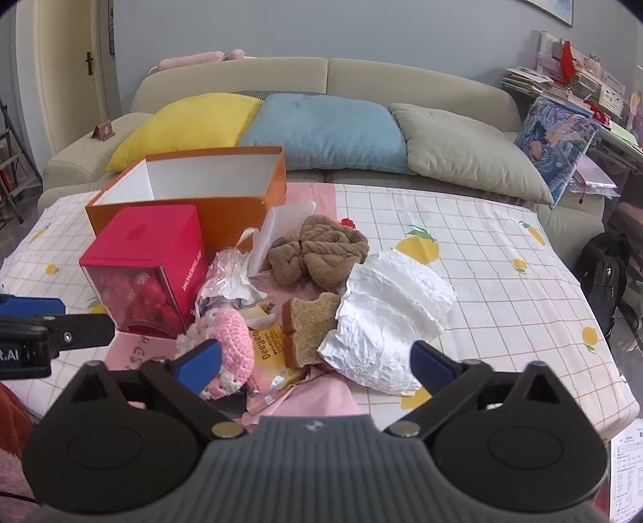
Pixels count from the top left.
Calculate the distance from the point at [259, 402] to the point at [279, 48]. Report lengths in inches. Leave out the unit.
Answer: 59.3
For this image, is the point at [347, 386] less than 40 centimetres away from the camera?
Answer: Yes.
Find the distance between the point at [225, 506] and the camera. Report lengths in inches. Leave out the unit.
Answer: 1.3
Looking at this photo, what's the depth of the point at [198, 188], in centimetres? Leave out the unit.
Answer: 55.8
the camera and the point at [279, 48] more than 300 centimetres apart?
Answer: No.
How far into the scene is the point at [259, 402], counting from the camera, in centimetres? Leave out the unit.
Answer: 26.4
